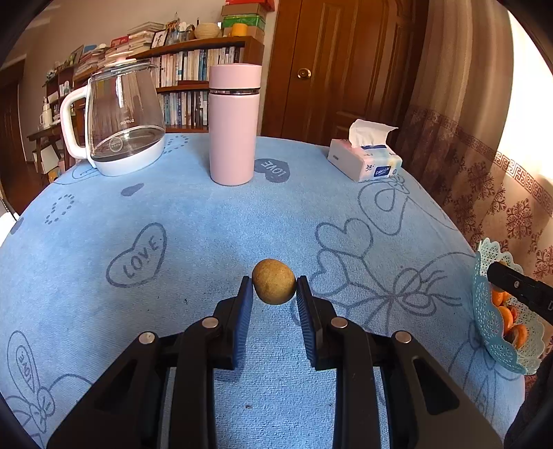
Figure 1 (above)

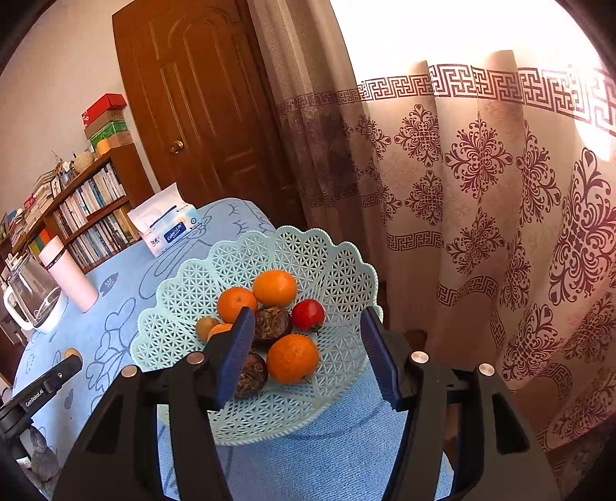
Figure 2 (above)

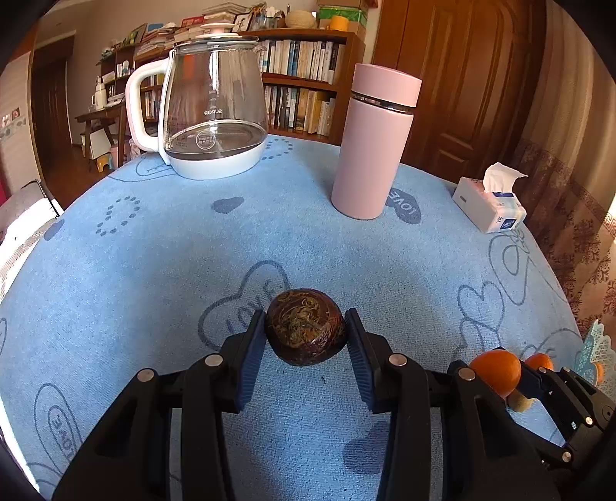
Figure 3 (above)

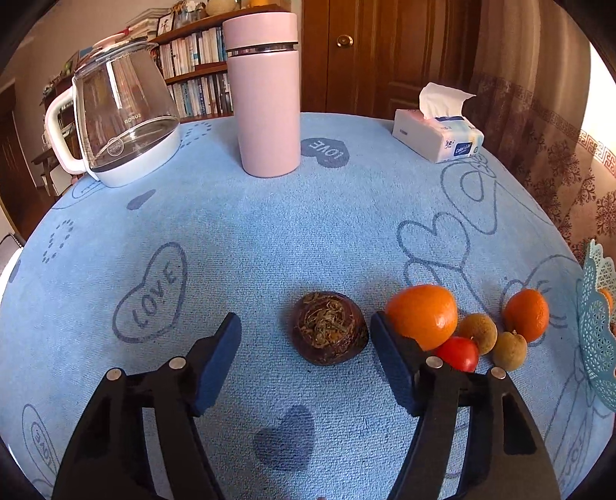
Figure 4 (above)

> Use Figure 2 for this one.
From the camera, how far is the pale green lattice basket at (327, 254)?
Its depth is about 22.6 centimeters.
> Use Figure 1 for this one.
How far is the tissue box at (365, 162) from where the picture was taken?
Maybe 31.4 centimeters.
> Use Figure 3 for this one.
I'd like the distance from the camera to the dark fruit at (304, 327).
Its depth is about 10.3 centimeters.
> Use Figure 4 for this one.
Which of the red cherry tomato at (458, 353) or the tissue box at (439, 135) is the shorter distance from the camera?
The nearer one is the red cherry tomato.
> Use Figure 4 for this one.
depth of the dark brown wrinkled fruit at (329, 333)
It's 10.7 centimeters away.
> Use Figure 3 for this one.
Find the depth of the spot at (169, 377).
6.9 centimeters, roughly.
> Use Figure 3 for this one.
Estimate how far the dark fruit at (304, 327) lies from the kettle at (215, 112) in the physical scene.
~26.5 centimeters
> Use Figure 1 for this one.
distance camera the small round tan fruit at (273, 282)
That's 11.3 centimeters.
